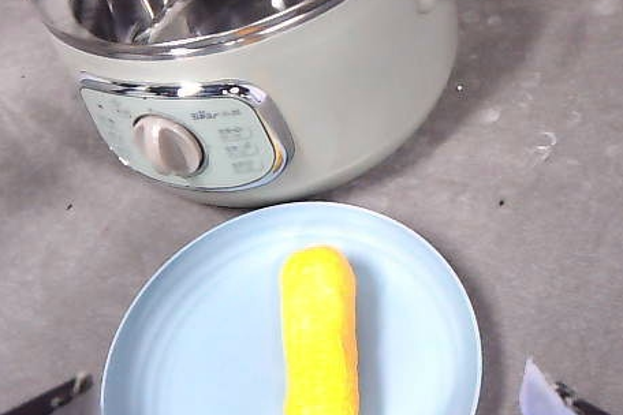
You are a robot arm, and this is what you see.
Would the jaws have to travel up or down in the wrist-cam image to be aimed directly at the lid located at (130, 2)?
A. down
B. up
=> B
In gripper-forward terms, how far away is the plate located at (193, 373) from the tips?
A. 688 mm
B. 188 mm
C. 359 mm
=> B
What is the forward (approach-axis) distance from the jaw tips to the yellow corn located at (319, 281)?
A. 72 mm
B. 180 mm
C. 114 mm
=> B
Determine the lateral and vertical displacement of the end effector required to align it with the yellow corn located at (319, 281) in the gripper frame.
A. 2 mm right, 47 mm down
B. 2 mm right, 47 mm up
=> A
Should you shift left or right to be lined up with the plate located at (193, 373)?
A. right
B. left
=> B
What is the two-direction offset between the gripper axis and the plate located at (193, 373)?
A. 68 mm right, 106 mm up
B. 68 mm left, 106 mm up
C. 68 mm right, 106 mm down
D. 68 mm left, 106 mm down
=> D
